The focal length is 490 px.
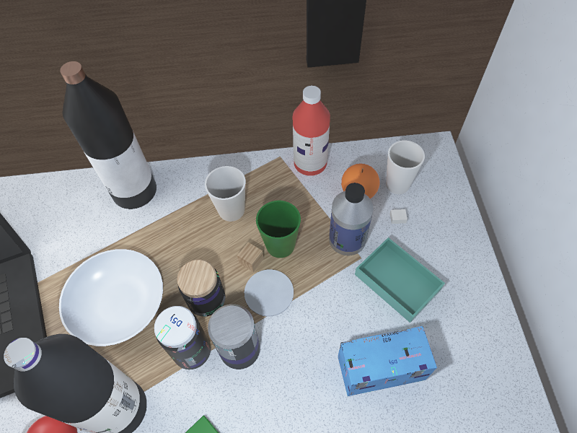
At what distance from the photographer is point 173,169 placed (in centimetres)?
100.0

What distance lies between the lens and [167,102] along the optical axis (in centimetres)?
200.3

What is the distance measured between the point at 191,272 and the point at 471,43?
1.850m

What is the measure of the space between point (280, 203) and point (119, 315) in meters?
0.332

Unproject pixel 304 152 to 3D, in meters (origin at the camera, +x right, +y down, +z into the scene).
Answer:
(0.030, -0.119, 0.923)

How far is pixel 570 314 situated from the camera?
0.724 metres

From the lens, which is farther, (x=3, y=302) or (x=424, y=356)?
(x=3, y=302)

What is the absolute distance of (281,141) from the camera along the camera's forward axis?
6.179ft

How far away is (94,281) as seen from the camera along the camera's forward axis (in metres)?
0.864

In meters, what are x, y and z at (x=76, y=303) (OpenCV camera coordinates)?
(-0.359, 0.147, 0.837)

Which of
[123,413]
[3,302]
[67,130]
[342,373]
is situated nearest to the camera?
[123,413]

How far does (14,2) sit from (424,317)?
97.45 inches

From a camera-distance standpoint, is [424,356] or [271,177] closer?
[424,356]

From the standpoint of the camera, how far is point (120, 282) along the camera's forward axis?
86.9 centimetres

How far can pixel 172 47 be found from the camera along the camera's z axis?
2.171 meters

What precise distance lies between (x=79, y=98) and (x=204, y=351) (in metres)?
0.422

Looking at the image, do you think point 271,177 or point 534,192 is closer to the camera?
point 534,192

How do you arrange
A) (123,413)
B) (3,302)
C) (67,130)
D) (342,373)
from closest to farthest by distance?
(123,413)
(342,373)
(3,302)
(67,130)

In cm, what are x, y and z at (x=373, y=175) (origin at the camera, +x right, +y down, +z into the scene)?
(15.7, -7.6, 90.6)

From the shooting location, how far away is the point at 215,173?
88.5 cm

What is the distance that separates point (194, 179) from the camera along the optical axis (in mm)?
985

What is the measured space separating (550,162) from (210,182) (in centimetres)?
55.0

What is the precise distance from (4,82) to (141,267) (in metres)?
1.671
